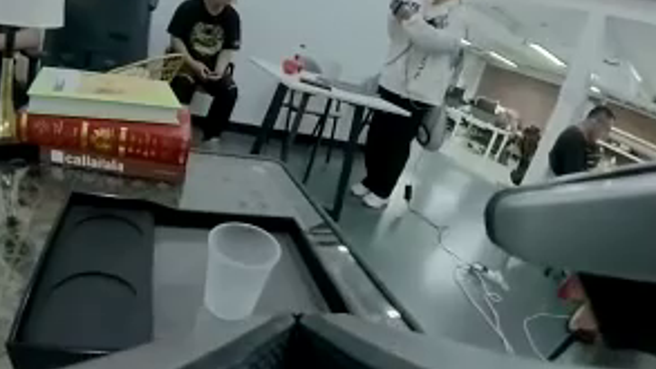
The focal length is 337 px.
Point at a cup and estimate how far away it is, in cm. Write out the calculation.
Location: (240, 271)
Endpoints: (206, 269), (270, 274)
Apparent size = sqrt((270 - 206)^2 + (274 - 269)^2) = 64 px
Physical size: about 5.9 cm
Distance = focal length * physical size / apparent size = 337 * 5.9 / 64 = 31.1 cm
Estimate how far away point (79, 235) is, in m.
0.324
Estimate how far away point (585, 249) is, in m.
0.089
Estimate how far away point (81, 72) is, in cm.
56.3
